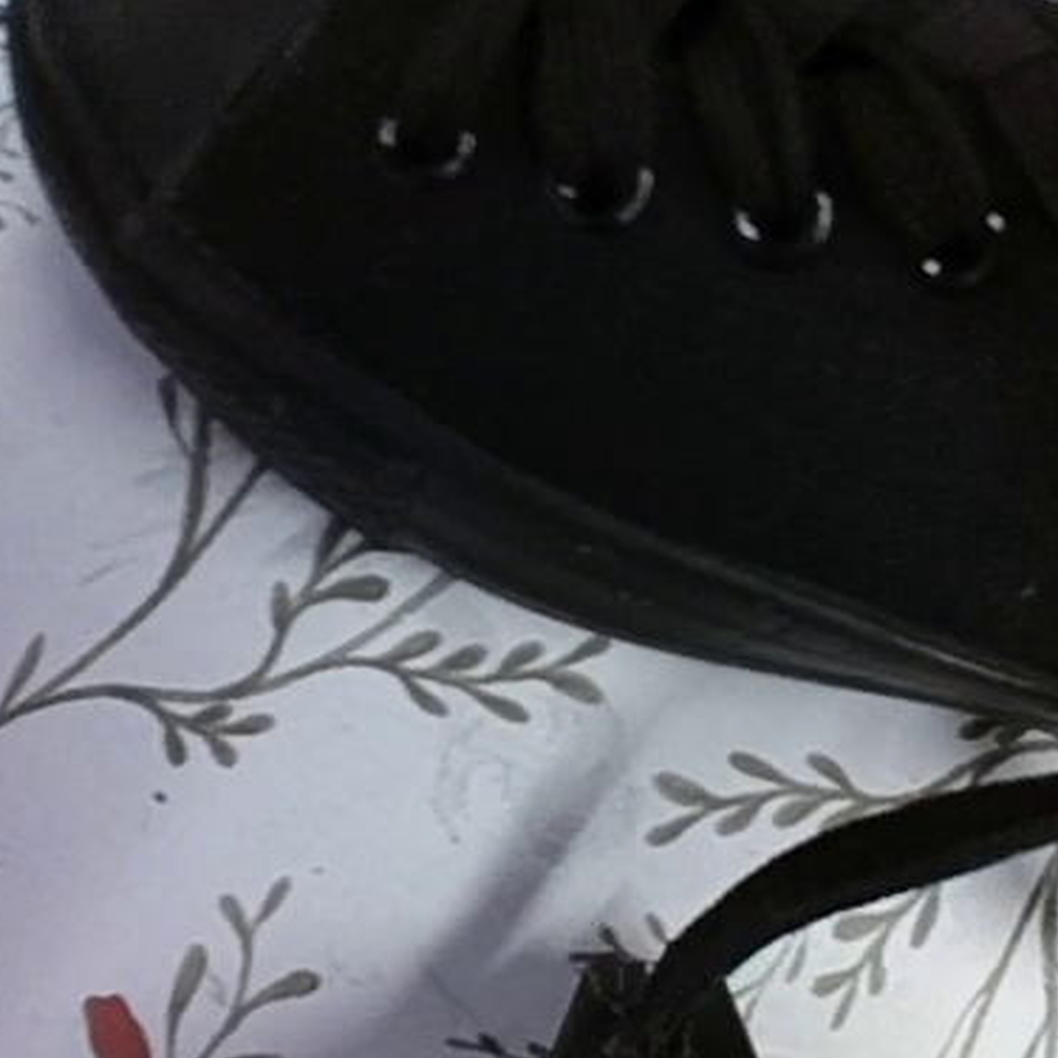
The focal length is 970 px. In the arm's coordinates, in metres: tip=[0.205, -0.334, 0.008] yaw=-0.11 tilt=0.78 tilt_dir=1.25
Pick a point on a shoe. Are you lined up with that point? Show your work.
Shoe: pixel (787, 289)
Going straight down, the gripper lands at: (646, 982)
Gap right in the picture: about 0.005 m
Gap up in the picture: about 0.062 m
Picture right, in the arm's axes = (cos(yaw), sin(yaw)) = (cos(-0.11), sin(-0.11)) = (0.994, -0.110)
Picture up, in the arm's axes = (-sin(yaw), cos(yaw)) = (0.110, 0.994)
Move = gap right * picture right + gap up * picture up = 0.005 * (0.994, -0.110) + 0.062 * (0.110, 0.994) = (0.012, 0.061) m
Goal = tip + move = (0.205, -0.334) + (0.012, 0.061) = (0.217, -0.273) m
Distance to move = sqrt(0.012^2 + 0.061^2) = 0.062 m
Lined up (within 0.02 m)? 0.062 >= 0.02, so no
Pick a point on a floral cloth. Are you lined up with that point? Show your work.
Floral cloth: pixel (196, 833)
Going straight down, the gripper lands at: (646, 982)
Gap right in the picture: about -0.050 m
Gap up in the picture: about 0.015 m
Picture right, in the arm's axes = (cos(yaw), sin(yaw)) = (cos(-0.11), sin(-0.11)) = (0.994, -0.110)
Picture up, in the arm's axes = (-sin(yaw), cos(yaw)) = (0.110, 0.994)
Move = gap right * picture right + gap up * picture up = -0.050 * (0.994, -0.110) + 0.015 * (0.110, 0.994) = (-0.048, 0.020) m
Goal = tip + move = (0.205, -0.334) + (-0.048, 0.020) = (0.157, -0.314) m
Distance to move = sqrt((-0.048)^2 + 0.020^2) = 0.052 m
Lined up (within 0.02 m)? 0.052 >= 0.02, so no
